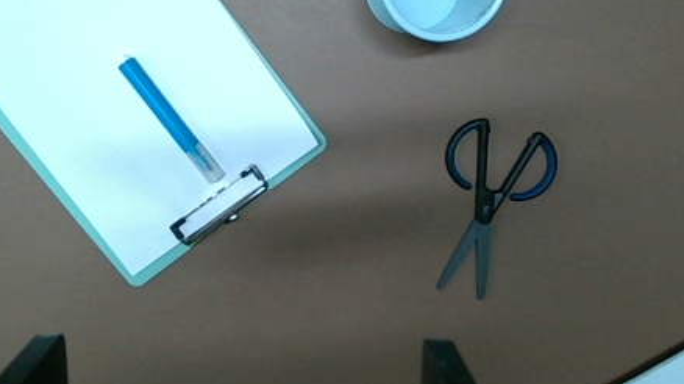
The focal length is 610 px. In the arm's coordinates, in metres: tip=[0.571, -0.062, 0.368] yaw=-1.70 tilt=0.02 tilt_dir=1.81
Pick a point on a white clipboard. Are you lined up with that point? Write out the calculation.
White clipboard: at (36, 7)
Spot straight below the gripper: (279, 152)
Error right in the image: about -0.206 m
Error up in the image: about 0.128 m
Image right, in the arm's axes = (cos(yaw), sin(yaw)) = (cos(-1.70), sin(-1.70)) = (-0.129, -0.992)
Image up, in the arm's axes = (-sin(yaw), cos(yaw)) = (0.992, -0.129)
Move = error right * image right + error up * image up = -0.206 * (-0.129, -0.992) + 0.128 * (0.992, -0.129) = (0.154, 0.188) m
New position = tip + move = (0.571, -0.062) + (0.154, 0.188) = (0.725, 0.126) m
Distance to move = sqrt(0.154^2 + 0.188^2) = 0.243 m
Lined up (within 0.02 m)? 0.243 >= 0.02, so no
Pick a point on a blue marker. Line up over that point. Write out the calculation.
Blue marker: at (167, 116)
Spot straight below the gripper: (279, 152)
Error right in the image: about -0.094 m
Error up in the image: about 0.034 m
Image right, in the arm's axes = (cos(yaw), sin(yaw)) = (cos(-1.70), sin(-1.70)) = (-0.129, -0.992)
Image up, in the arm's axes = (-sin(yaw), cos(yaw)) = (0.992, -0.129)
Move = error right * image right + error up * image up = -0.094 * (-0.129, -0.992) + 0.034 * (0.992, -0.129) = (0.046, 0.089) m
New position = tip + move = (0.571, -0.062) + (0.046, 0.089) = (0.617, 0.027) m
Distance to move = sqrt(0.046^2 + 0.089^2) = 0.100 m
Lined up to begin with (within 0.02 m)? 0.100 >= 0.02, so no
